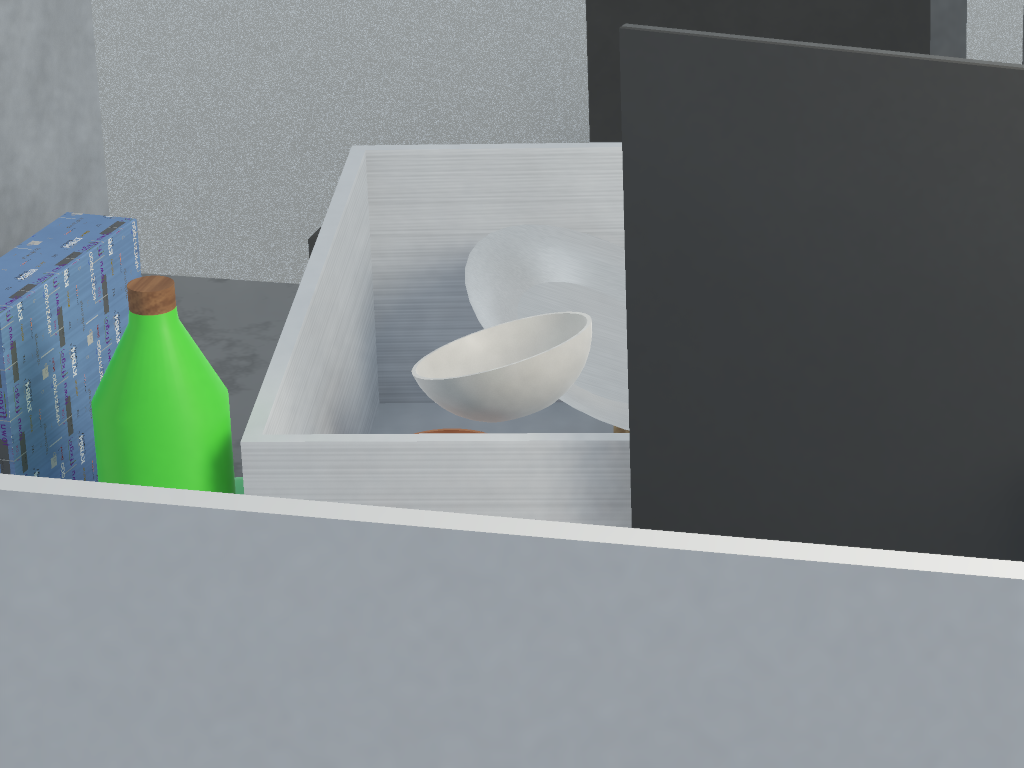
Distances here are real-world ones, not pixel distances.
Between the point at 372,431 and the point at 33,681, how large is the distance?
0.878m

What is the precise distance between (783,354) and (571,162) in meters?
0.688

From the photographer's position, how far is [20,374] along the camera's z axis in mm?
2210

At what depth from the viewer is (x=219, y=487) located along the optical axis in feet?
7.109

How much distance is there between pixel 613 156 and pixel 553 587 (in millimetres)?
973

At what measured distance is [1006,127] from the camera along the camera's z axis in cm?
188.6

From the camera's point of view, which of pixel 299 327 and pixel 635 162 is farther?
pixel 299 327

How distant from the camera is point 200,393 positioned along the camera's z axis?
2.143 metres

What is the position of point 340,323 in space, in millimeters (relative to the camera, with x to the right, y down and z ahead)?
(-128, -45, 2517)

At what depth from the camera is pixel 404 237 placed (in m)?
2.697

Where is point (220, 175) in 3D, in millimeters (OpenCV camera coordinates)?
(-505, -361, 5845)

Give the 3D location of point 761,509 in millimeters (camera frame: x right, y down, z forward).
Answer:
(151, 76, 2048)

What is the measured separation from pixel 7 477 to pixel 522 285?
823mm

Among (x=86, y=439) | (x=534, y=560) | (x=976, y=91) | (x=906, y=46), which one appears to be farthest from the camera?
(x=906, y=46)

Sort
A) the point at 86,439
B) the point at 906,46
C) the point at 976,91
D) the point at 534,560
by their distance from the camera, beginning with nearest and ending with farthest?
the point at 534,560, the point at 976,91, the point at 86,439, the point at 906,46

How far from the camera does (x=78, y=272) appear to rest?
7.452 ft

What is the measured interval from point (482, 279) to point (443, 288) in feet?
0.553

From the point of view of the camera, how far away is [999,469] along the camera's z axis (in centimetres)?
196.4

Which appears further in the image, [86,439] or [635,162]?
[86,439]

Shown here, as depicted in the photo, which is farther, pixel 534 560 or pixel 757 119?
pixel 757 119

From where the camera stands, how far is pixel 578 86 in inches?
246.19

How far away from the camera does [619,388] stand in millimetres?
2537

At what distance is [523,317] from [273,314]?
0.463 meters
